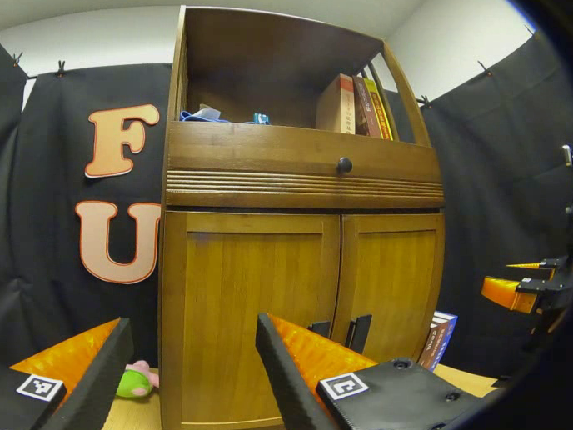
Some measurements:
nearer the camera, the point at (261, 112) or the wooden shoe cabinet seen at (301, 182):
the wooden shoe cabinet seen at (301, 182)
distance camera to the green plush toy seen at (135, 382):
51.7 cm
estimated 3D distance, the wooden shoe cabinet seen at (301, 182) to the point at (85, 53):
145.8 cm
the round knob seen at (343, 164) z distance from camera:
44.7 cm
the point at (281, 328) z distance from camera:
13.7 cm
